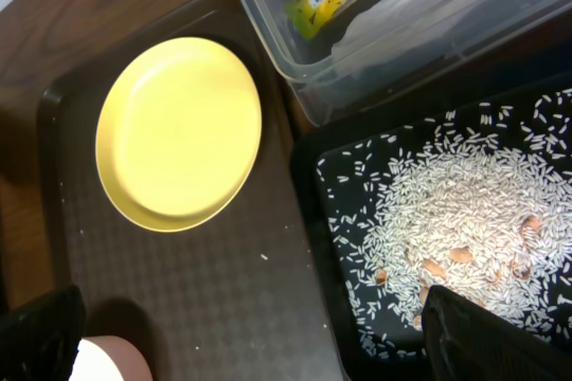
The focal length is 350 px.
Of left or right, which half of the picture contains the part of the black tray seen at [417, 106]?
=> right
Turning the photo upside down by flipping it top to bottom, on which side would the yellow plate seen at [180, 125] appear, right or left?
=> left
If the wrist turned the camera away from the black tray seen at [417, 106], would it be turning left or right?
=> left
